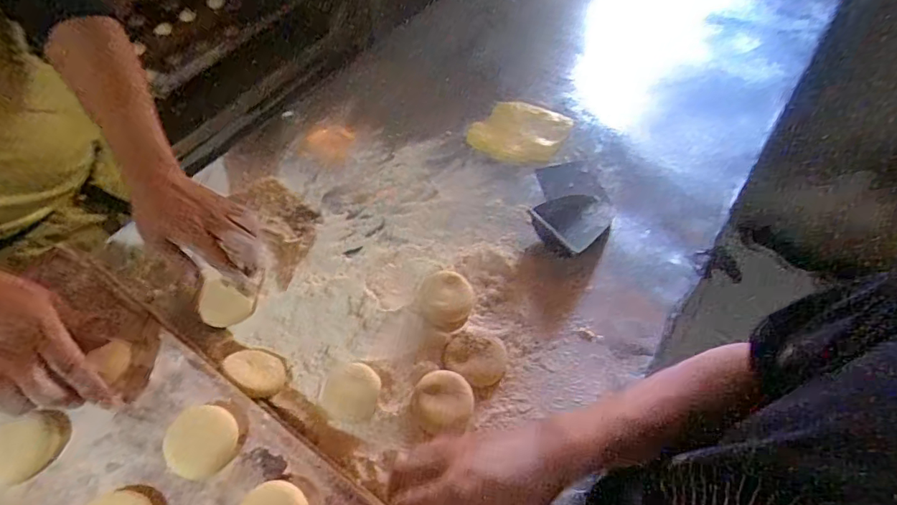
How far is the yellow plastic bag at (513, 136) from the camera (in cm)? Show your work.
Edges: (472, 123), (557, 151)
True size ~ 13.9 cm
Apparent size = sqrt((557 - 472)**2 + (151 - 123)**2) = 89 px
Focal length ~ 490 px
Distance = focal length * true size / apparent size = 490 * 13.9 / 89 = 76.5 cm
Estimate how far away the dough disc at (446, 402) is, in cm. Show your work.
Edges: (442, 369), (442, 434)
True size ~ 6.9 cm
Apparent size = 434 - 369 = 65 px
Distance = focal length * true size / apparent size = 490 * 6.9 / 65 = 52.0 cm
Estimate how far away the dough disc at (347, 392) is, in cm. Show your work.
Edges: (321, 393), (380, 393)
True size ~ 6.4 cm
Apparent size = 380 - 321 = 59 px
Distance = focal length * true size / apparent size = 490 * 6.4 / 59 = 53.2 cm
